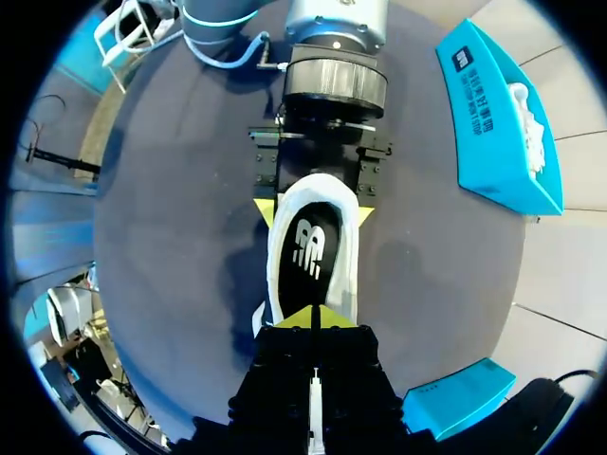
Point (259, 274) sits 0.24 m from the camera.
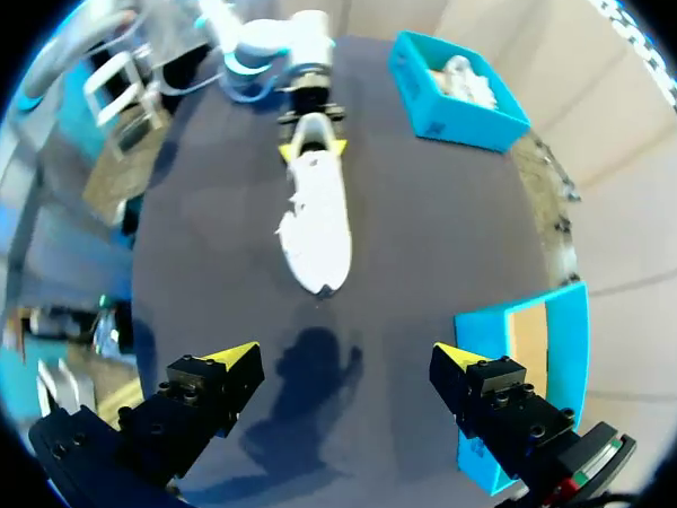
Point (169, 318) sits 0.35 m from the camera.
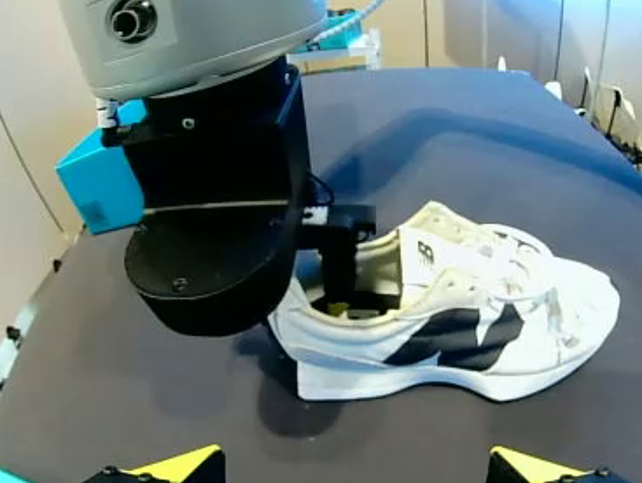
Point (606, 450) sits 0.18 m from the camera.
